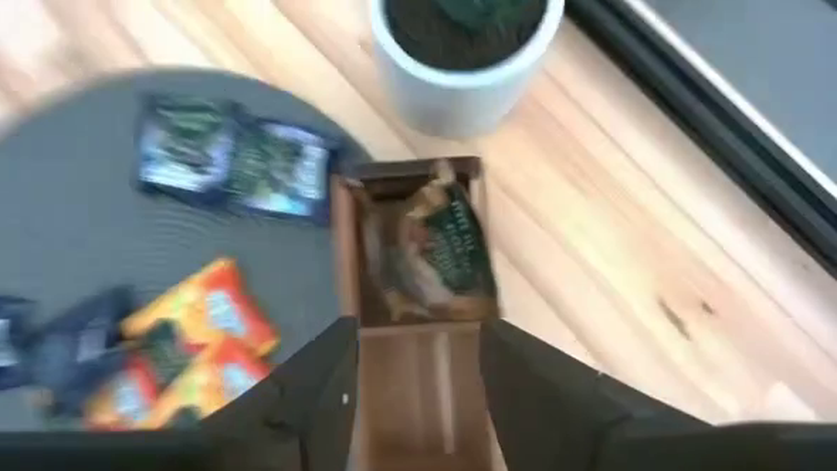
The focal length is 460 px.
the green sachet at 443,248 side relative to gripper (left/right) - Right
